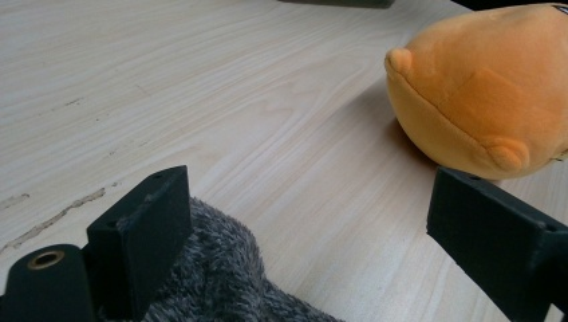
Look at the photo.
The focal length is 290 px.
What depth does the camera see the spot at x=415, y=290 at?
165 millimetres

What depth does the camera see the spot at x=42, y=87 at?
211 millimetres

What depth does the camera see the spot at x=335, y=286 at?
159 millimetres

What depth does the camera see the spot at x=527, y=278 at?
65 millimetres

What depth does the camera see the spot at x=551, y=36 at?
167 millimetres

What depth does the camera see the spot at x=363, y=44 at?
342 millimetres

